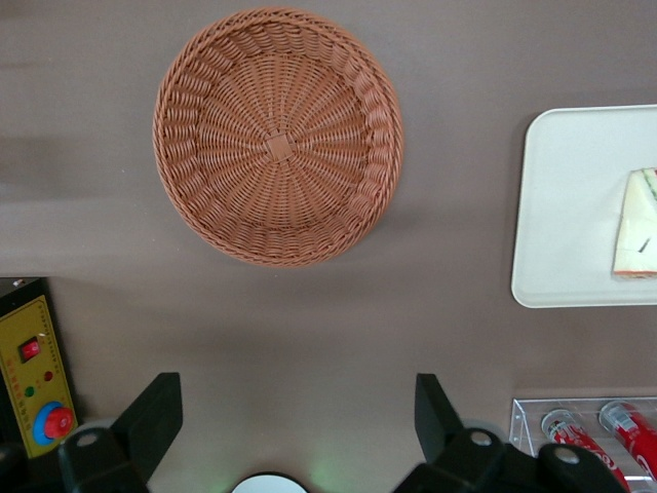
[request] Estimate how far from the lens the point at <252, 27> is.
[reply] 42.9 cm
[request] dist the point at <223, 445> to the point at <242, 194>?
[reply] 42.0 cm
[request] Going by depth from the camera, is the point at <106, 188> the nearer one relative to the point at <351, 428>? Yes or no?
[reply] yes
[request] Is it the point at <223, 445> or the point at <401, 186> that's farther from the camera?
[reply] the point at <223, 445>
